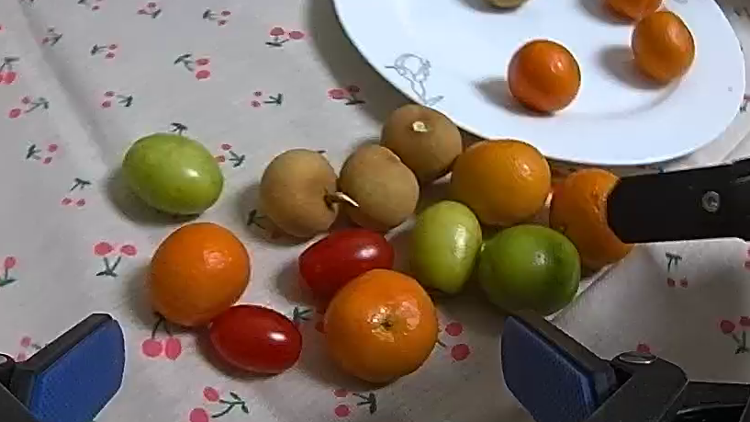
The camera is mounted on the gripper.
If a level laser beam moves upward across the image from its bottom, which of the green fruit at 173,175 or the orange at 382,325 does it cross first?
the orange
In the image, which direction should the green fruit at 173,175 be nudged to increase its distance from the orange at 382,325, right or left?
left
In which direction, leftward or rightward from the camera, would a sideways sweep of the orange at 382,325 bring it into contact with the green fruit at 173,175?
leftward
